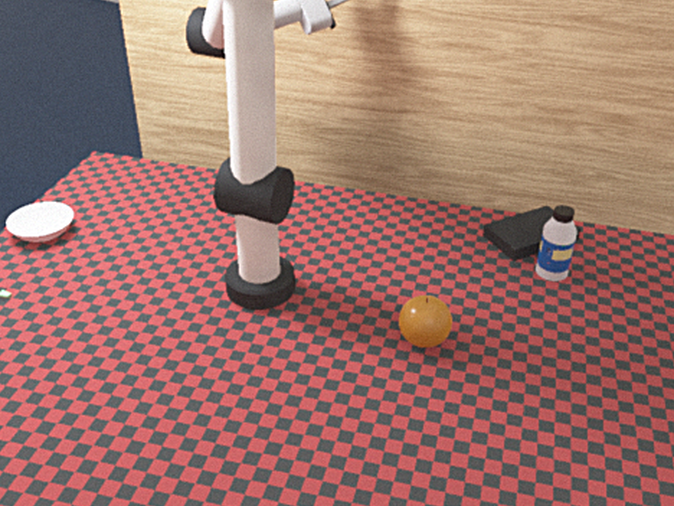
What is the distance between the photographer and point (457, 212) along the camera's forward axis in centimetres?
129.0

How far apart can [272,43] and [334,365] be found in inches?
16.30

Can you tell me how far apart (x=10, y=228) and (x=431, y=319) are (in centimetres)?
68.5

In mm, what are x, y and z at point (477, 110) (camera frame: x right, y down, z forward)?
(268, -272, 1411)

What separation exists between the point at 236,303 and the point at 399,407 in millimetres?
292

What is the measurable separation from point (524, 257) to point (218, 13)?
0.59 m

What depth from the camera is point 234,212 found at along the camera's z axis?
1.00 m

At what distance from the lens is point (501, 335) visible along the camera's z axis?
1030mm

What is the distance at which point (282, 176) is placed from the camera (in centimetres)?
98.2

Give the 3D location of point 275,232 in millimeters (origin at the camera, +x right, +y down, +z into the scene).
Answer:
(-85, -28, 1036)

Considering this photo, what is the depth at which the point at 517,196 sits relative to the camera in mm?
1492

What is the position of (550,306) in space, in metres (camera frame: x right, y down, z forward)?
(0.312, 0.078, 1.082)

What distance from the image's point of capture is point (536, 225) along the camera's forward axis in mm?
1215

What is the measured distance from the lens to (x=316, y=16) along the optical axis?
4.087ft

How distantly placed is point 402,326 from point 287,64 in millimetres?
690

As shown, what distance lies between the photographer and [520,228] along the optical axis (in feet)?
3.96

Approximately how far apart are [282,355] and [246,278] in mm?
134

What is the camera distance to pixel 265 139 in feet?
3.10
